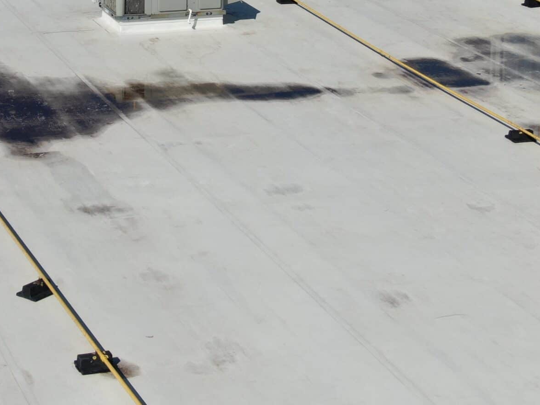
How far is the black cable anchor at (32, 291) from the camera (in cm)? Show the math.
Edges: (17, 296), (46, 283)
Real size ≈ 31.1 cm
Size in the image = sqrt((46 - 17)^2 + (296 - 283)^2) = 32 px
Focal length ≈ 1630 px
Distance = focal length * real size / size in the image = 1630 * 31.1 / 32 = 1584.2 cm
